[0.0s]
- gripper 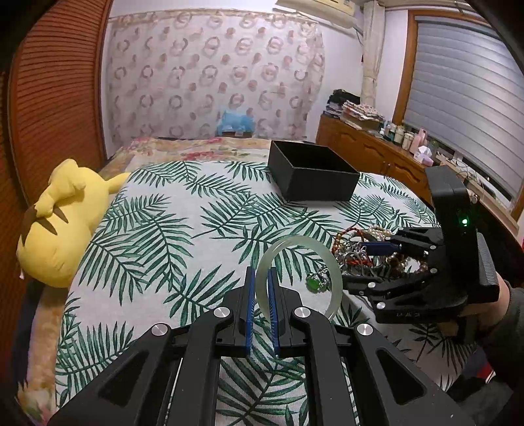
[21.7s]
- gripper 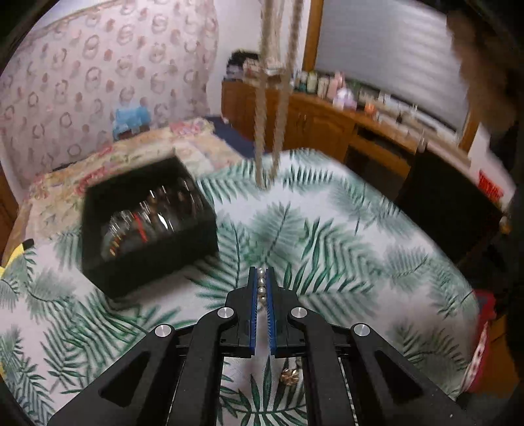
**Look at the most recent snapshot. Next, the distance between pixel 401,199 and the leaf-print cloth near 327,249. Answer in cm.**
64

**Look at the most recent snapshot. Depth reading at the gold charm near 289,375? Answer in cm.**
12

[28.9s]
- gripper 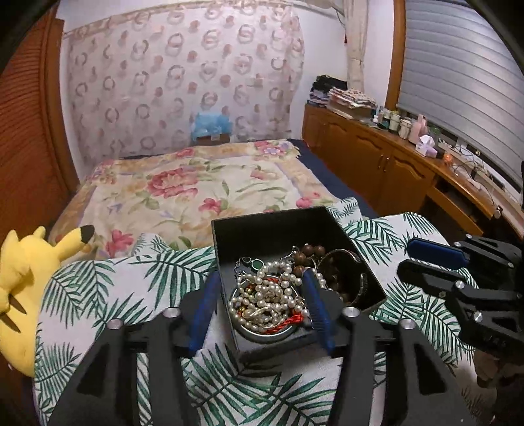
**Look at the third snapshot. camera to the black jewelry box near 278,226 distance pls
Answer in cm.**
21

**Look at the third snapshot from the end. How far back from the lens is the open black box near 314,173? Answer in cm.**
29

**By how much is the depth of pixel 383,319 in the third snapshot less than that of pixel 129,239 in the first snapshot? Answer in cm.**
3

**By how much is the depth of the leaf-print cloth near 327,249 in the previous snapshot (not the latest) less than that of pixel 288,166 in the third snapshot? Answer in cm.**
86

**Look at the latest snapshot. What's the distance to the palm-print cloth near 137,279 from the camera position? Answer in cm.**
19

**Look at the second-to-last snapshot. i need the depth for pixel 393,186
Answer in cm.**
111

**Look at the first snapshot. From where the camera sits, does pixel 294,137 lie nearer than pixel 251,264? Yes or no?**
No

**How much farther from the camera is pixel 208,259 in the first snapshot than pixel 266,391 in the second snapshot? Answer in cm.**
9

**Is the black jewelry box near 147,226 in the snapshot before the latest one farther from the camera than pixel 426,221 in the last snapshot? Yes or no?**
No

